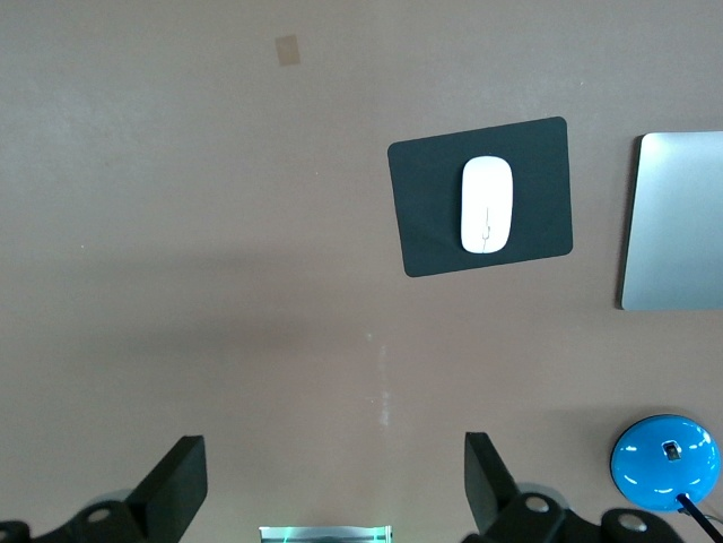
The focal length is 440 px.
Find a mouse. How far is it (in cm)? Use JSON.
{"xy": [486, 174], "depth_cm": 49.9}
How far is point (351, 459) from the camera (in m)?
0.611
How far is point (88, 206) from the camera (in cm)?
53.3
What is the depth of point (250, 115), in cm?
50.4
